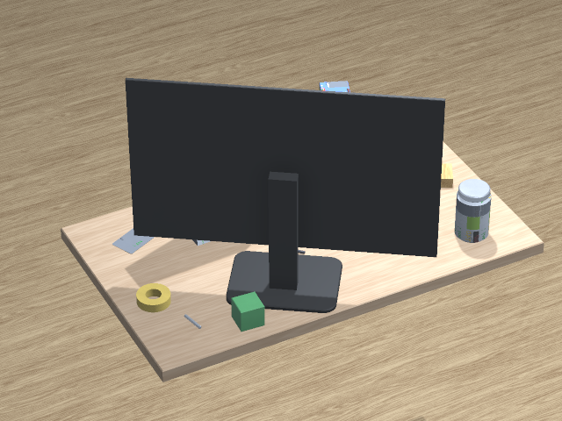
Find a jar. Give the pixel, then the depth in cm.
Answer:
(472, 210), 428.7 cm

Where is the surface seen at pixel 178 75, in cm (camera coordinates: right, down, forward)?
(-30.9, -40.7, 640.5)

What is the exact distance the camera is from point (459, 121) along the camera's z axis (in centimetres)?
621.0

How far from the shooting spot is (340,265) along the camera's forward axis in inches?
168.18

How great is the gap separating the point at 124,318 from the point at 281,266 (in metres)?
0.326

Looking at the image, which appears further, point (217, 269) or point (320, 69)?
point (320, 69)

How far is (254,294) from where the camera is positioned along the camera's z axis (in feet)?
13.575

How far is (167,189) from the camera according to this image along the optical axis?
13.547 feet

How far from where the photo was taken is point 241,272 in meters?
4.255

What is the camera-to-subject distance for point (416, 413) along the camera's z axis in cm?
521.6

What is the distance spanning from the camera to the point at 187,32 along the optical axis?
21.651 feet

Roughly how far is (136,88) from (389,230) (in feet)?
1.865

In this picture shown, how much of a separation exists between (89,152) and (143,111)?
209.1 centimetres

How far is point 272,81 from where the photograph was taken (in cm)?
638.1

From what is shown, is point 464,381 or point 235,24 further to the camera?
point 235,24

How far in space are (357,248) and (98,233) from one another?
568 millimetres

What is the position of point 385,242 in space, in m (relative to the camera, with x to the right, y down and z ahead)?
(0.203, 0.063, 4.143)

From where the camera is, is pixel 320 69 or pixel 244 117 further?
pixel 320 69
